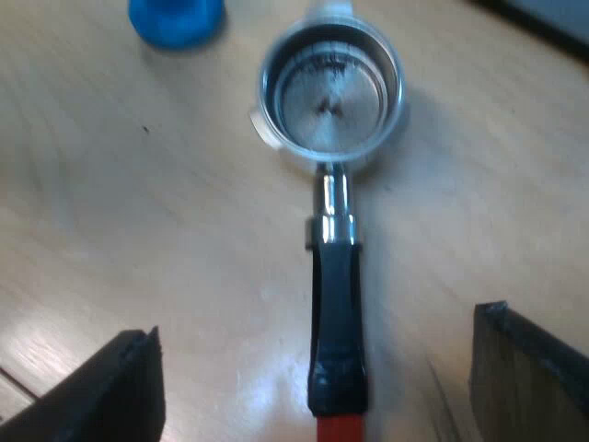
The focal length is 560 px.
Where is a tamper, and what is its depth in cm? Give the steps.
Position in the image: (175, 19)
Edges: (132, 25), (223, 25)
Span in the image = 223 − 132 = 91 px
True span ≈ 4.7 cm
Depth = focal length × true span / span in the image = 560 × 4.7 / 91 = 28.9 cm
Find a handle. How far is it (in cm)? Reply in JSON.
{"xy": [336, 322], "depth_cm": 23.9}
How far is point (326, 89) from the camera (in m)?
0.24
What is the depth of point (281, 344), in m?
0.27
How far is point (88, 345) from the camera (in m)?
0.27
